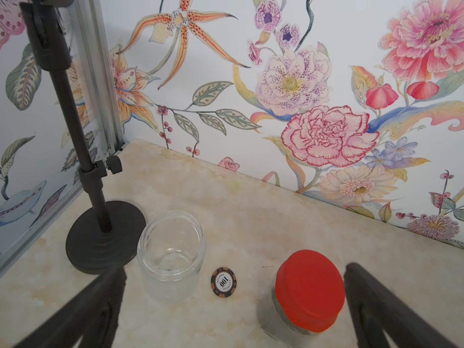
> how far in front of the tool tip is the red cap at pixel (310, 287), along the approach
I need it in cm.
8.3 cm
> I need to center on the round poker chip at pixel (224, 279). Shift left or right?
left
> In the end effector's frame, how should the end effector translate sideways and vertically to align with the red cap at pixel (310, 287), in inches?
right by 3.0 in, then down by 5.3 in
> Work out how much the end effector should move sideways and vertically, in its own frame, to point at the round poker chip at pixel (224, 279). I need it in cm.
left by 1.7 cm, then down by 23.5 cm
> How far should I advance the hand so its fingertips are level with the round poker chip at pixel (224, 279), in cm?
16.3 cm
